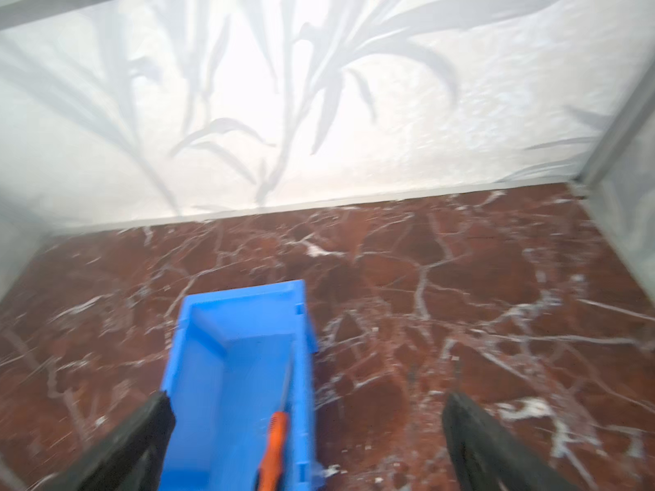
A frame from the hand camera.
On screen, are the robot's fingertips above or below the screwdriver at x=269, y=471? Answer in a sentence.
The robot's fingertips appear above the screwdriver at x=269, y=471 in the image.
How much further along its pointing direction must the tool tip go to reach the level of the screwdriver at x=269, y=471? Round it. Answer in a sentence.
The approach-axis offset between the TCP and the screwdriver at x=269, y=471 is 10 cm.
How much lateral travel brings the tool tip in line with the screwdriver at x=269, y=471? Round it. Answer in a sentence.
The lateral move that lines the hand up with the screwdriver at x=269, y=471 is 4 cm left.
